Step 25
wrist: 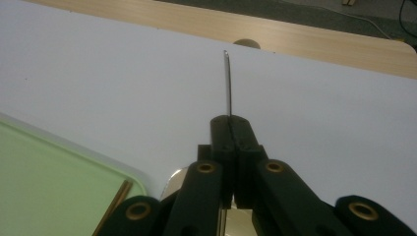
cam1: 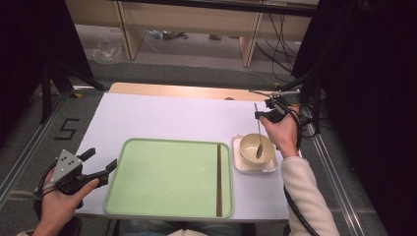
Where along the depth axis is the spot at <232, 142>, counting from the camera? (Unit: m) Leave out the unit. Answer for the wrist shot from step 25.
0.085
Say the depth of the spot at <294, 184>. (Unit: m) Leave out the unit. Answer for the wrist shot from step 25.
0.062
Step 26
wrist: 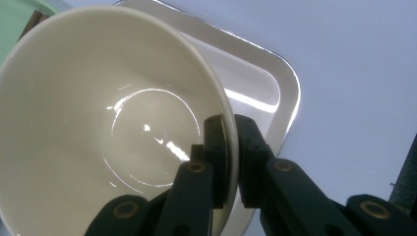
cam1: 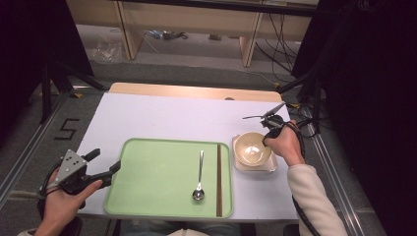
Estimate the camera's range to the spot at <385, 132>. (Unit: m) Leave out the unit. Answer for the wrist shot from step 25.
0.242
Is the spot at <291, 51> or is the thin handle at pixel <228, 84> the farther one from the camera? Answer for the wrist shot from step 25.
spot at <291, 51>
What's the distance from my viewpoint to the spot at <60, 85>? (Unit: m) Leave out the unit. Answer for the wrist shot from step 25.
0.328
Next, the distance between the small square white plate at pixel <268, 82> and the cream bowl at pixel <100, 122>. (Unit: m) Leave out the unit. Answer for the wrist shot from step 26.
0.128
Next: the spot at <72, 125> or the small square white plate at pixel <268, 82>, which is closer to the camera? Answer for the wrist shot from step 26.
spot at <72, 125>
